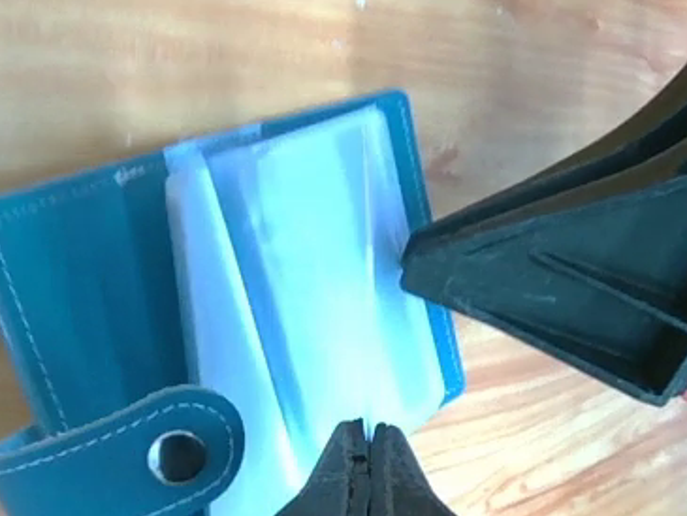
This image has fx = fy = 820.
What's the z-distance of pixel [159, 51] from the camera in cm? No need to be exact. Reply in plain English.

Roughly 20 centimetres from the viewpoint.

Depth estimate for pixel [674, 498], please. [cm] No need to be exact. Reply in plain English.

Roughly 43 centimetres.

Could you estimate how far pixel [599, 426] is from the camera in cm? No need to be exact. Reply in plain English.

37 centimetres from the camera.

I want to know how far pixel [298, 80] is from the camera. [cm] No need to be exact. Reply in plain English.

It's roughly 23 centimetres from the lens.

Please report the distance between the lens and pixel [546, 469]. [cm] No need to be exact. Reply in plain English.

Pixel [546, 469] sits about 34 centimetres away.

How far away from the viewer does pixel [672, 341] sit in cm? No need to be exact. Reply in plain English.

I'd estimate 22 centimetres.

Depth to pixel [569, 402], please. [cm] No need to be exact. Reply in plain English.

Somewhere near 34 centimetres.

